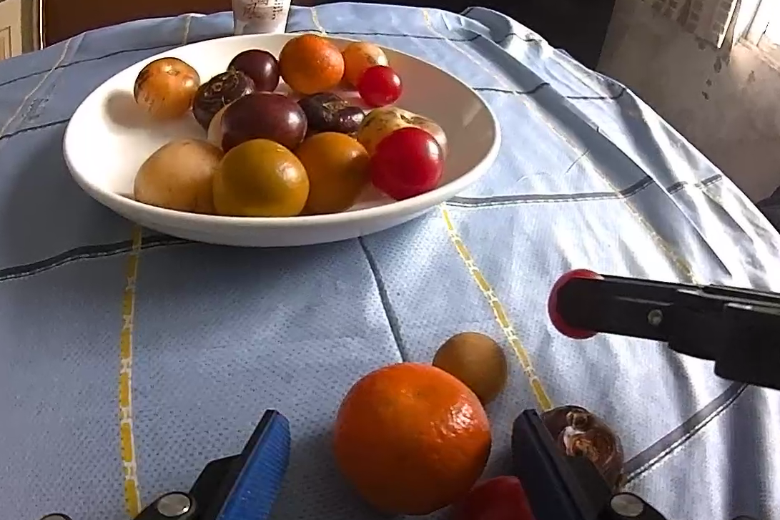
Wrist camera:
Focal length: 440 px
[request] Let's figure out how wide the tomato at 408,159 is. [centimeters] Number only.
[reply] 3.0
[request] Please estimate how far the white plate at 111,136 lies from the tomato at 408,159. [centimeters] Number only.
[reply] 18.1
